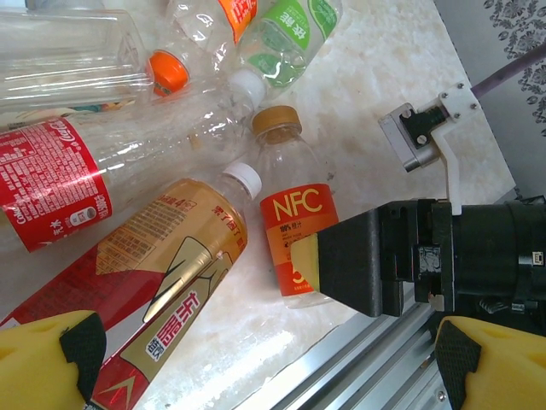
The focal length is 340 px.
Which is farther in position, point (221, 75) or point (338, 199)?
point (338, 199)

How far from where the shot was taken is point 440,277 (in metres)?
0.176

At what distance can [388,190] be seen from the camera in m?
0.381

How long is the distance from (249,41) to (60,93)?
0.153 m

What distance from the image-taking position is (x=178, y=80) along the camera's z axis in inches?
9.83

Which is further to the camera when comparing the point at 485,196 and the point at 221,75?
the point at 485,196

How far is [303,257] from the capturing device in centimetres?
20.9

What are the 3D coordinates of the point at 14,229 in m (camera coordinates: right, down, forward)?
(-0.119, 0.010, 0.156)

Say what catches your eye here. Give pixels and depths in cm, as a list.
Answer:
- gold-and-red tea bottle (179, 273): 17.5 cm

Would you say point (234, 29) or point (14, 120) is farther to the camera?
point (234, 29)

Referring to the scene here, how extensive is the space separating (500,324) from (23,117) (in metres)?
0.467

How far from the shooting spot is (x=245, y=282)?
26.7cm

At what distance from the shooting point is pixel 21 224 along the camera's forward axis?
0.157 metres

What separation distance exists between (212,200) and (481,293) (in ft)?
0.550

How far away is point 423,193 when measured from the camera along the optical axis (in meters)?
0.415

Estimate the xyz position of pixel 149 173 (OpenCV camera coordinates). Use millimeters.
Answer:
(-72, -21, 206)

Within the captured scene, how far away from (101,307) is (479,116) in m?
0.605

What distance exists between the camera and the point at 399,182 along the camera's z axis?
1.300 ft
